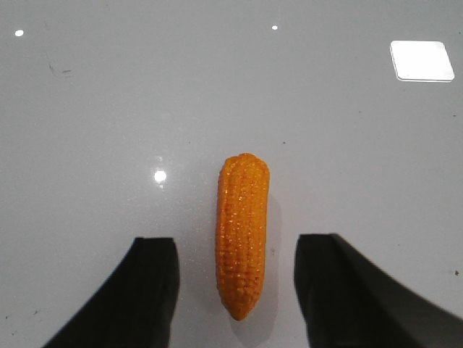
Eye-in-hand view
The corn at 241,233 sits 27.3 cm from the camera.
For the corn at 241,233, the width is 4.0 cm.
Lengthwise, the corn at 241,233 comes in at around 13.4 cm.
